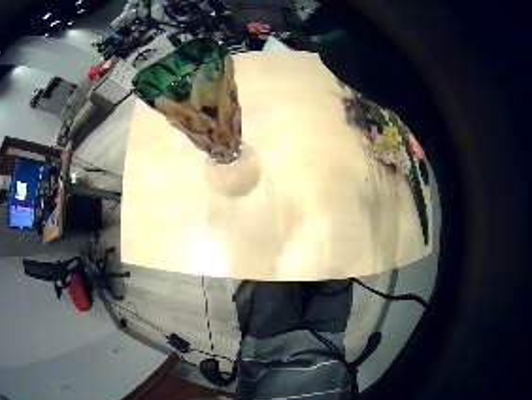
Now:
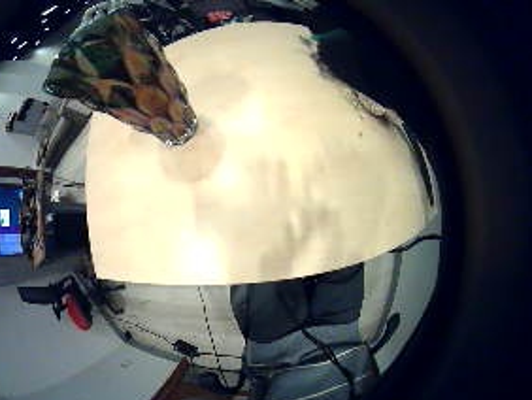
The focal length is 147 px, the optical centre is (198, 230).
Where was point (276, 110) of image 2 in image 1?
[305, 150]
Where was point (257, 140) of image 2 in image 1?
[286, 173]
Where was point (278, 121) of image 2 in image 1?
[304, 160]
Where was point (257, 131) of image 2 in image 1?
[287, 165]
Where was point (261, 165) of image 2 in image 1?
[286, 193]
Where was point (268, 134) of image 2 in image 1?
[295, 170]
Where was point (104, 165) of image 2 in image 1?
[146, 162]
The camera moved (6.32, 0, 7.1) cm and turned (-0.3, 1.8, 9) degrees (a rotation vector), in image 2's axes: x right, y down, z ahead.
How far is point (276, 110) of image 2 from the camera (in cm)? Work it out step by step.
Match in image 1: (305, 150)
Lens distortion: too large to triangulate
Depth by eye ≈ 19.8 cm
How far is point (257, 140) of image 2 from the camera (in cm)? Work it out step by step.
Match in image 1: (286, 173)
Lens distortion: too large to triangulate
Depth by eye ≈ 22.4 cm
